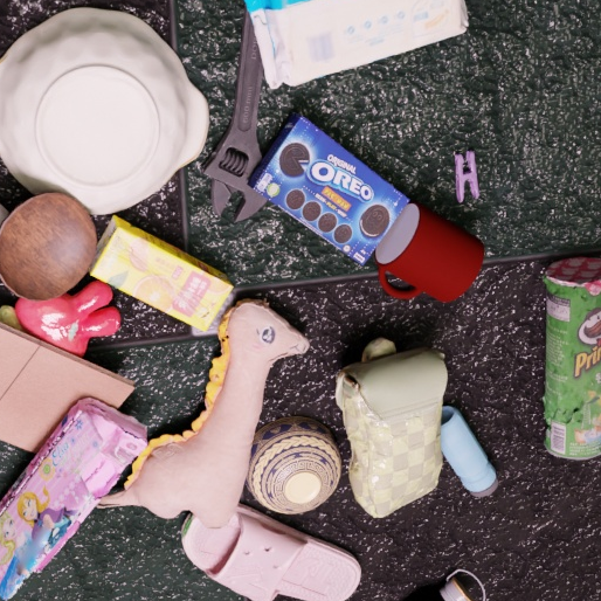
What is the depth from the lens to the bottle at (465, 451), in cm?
122.8
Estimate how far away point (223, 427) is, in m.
1.10
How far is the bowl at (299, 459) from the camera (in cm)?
118.8
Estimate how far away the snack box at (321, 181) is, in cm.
104.8
